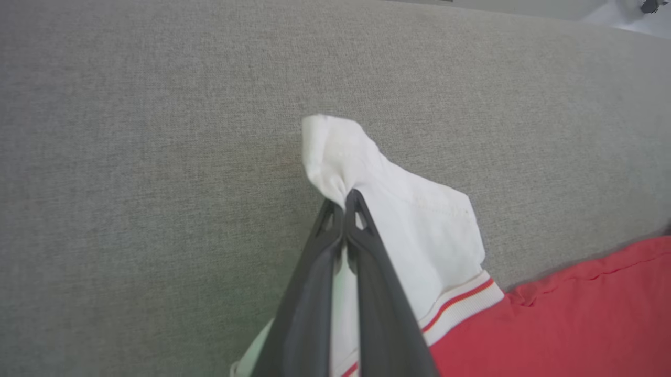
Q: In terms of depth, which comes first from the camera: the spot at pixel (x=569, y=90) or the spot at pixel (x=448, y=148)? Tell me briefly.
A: Looks like the spot at pixel (x=448, y=148).
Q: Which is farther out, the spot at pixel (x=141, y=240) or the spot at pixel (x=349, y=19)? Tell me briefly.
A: The spot at pixel (x=349, y=19) lies farther out.
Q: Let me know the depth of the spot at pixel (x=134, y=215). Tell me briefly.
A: I'd estimate 122mm.
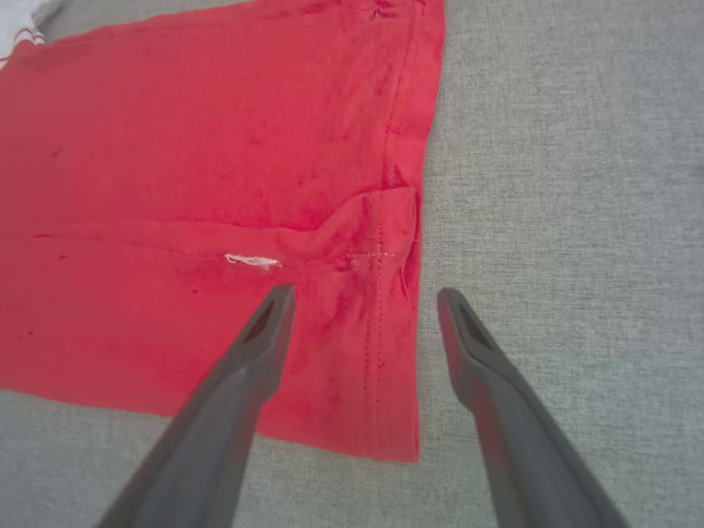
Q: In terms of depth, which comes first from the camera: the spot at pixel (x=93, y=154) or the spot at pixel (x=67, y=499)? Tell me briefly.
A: Looks like the spot at pixel (x=67, y=499).
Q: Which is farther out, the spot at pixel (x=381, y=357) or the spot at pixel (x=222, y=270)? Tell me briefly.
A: The spot at pixel (x=222, y=270) lies farther out.
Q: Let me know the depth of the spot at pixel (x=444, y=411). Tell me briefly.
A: I'd estimate 141mm.
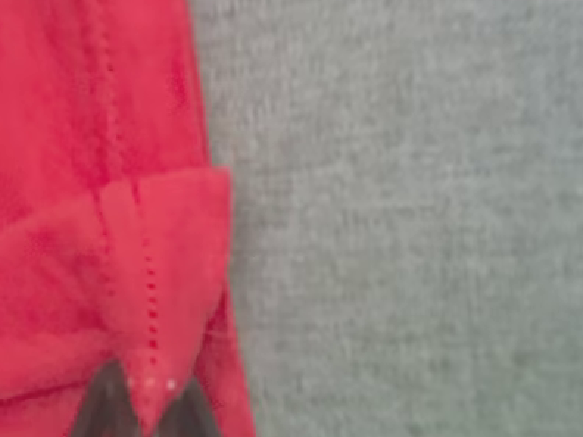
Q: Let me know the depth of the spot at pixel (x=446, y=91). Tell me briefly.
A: I'd estimate 103mm.
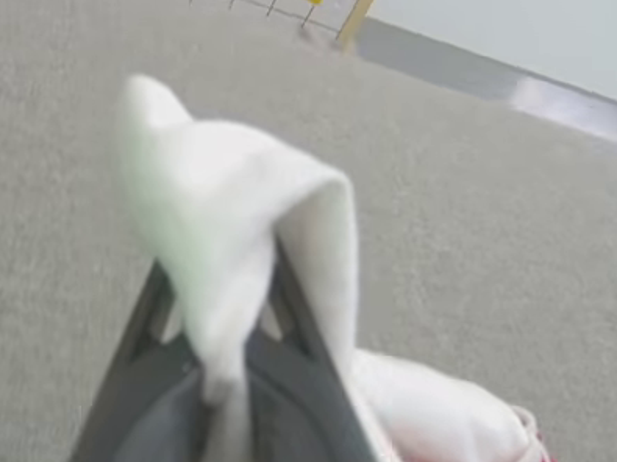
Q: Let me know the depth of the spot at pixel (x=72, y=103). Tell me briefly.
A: I'd estimate 281mm.
